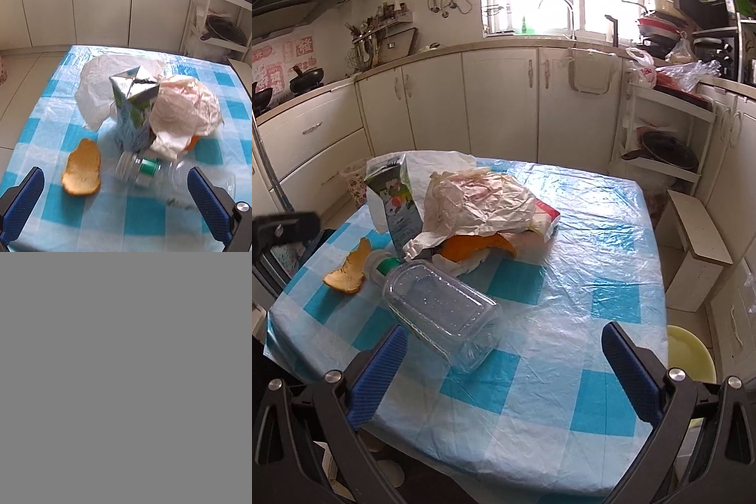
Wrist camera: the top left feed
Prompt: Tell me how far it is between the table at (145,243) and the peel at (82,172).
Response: 130 mm.

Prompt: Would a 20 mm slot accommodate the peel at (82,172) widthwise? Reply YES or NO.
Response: NO.

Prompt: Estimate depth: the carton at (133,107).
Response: 186 mm.

